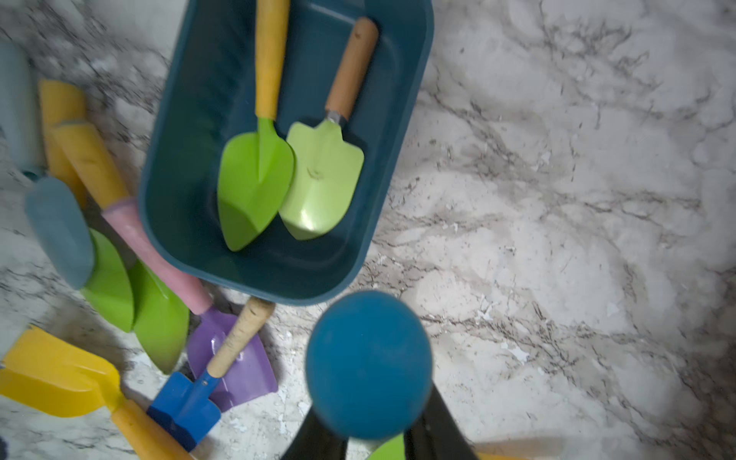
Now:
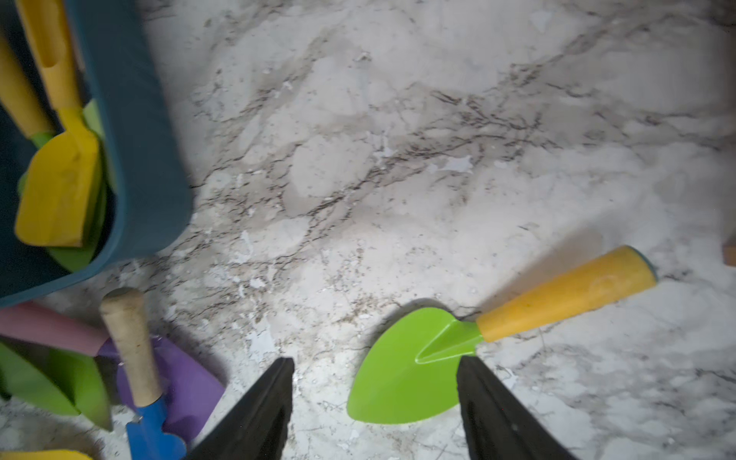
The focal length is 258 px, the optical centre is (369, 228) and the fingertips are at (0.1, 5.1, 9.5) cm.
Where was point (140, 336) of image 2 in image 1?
[254, 333]
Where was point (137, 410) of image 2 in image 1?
[202, 373]
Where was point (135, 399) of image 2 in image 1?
[209, 366]
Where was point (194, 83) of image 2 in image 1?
[396, 172]
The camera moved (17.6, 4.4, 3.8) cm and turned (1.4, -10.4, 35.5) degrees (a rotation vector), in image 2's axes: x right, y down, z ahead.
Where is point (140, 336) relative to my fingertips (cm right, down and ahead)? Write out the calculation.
Match in image 1: (254, 333)
Lens distortion: small
Without the rotation = (254, 333) rotated by (-1.4, 10.4, -35.5) degrees = (383, 369)
Disparity in x = 383 − 140 = 243 px
Pixels from centre = 383 − 369 = 14 px
Depth = (focal length × move right − pixels from centre × move ahead) / disparity = (258 × 17.6 − 14 × 3.8) / 243 = (4540.8 − 53.2) / 243 = 4487.6 / 243 = 18.5 cm
Right of the camera ≈ -16.5 cm
Down from the camera ≈ 7.3 cm
From the fingertips = (right, down, depth) − fingertips = (-16.5, 7.3, 18.5) − (0.1, 5.1, 9.5) = (-16.6, 2.2, 9.0) cm
Between the fingers? no
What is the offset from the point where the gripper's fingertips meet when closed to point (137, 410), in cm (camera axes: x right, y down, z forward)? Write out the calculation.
Match in image 1: (202, 373)
Lens distortion: small
Without the rotation = (202, 373) rotated by (-1.4, 10.4, -35.5) degrees = (365, 426)
Disparity in x = 365 − 137 = 228 px
Pixels from centre = 365 − 369 = -4 px
Depth = (focal length × move right − pixels from centre × move ahead) / disparity = (258 × 17.6 − (-4) × 3.8) / 228 = (4540.8 − (-15.2)) / 228 = 4556 / 228 = 20.0 cm
Right of the camera ≈ -18.1 cm
Down from the camera ≈ 13.2 cm
From the fingertips = (right, down, depth) − fingertips = (-18.1, 13.2, 20.0) − (0.1, 5.1, 9.5) = (-18.2, 8.1, 10.5) cm
Between the fingers? no
